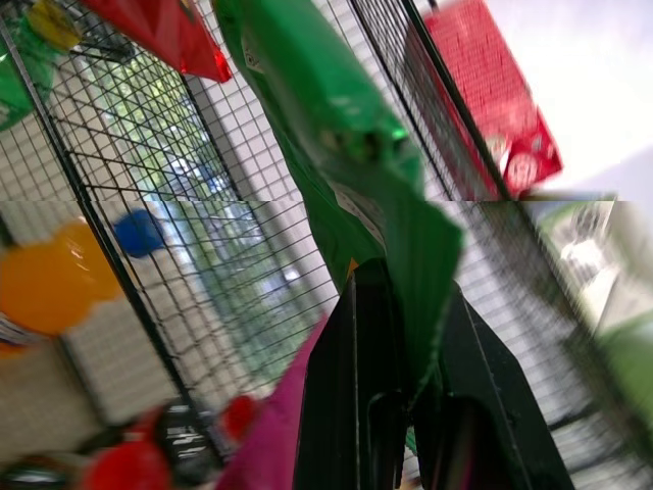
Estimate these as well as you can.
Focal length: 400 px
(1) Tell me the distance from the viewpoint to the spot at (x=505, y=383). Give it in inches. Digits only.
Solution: 2.5
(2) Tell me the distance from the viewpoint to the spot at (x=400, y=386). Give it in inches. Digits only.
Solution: 2.4
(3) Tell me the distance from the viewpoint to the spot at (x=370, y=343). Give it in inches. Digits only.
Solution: 2.6
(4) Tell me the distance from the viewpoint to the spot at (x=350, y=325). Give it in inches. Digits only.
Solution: 2.8
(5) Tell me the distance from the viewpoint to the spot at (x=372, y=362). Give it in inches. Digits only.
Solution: 2.5
